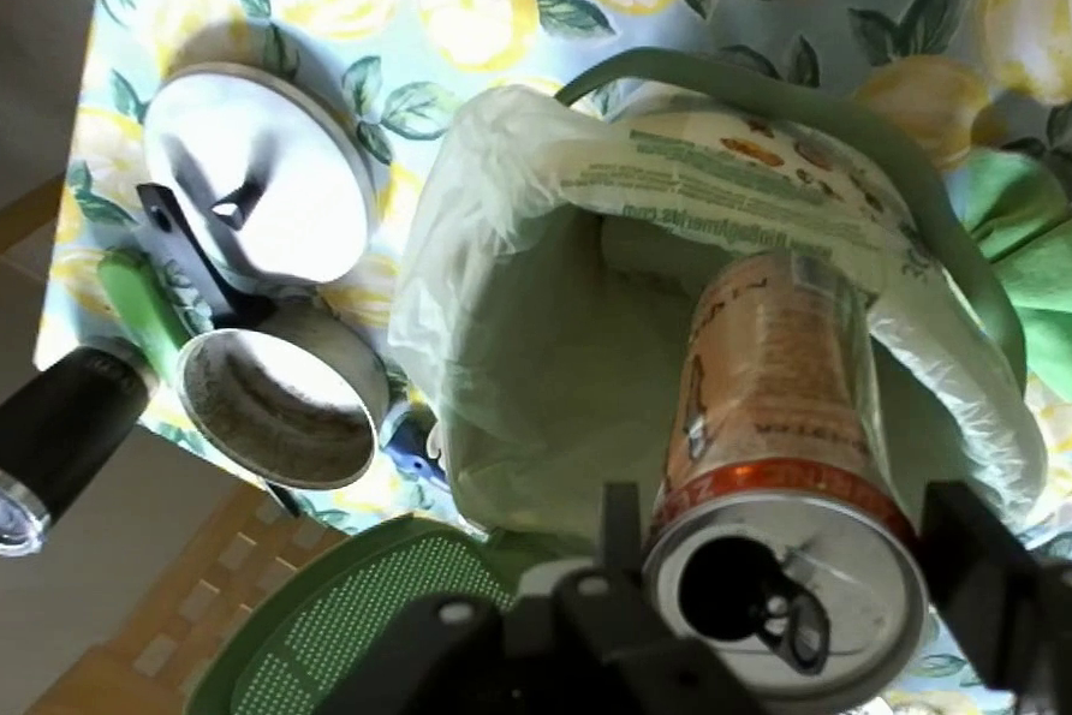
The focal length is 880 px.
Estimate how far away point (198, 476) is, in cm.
166.7
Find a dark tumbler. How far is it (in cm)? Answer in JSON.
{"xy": [33, 448], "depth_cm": 67.2}
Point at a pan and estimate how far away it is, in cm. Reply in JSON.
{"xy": [281, 409], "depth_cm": 76.5}
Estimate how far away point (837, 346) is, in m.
0.203
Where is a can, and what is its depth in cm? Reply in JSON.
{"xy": [772, 373], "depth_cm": 18.6}
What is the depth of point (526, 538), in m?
0.444
